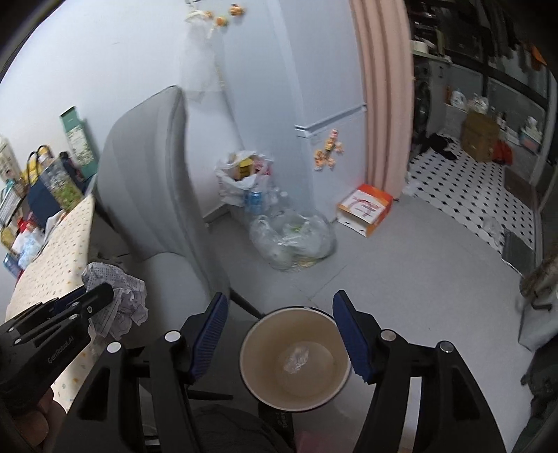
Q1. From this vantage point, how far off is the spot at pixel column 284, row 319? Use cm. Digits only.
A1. 49.3

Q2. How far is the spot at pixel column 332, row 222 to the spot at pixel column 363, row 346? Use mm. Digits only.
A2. 1133

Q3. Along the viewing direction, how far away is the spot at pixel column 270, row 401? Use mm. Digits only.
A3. 359

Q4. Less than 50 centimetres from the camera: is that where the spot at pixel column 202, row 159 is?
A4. No.

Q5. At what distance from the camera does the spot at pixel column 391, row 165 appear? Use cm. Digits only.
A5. 96.6

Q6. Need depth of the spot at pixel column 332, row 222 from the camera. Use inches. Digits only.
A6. 45.8

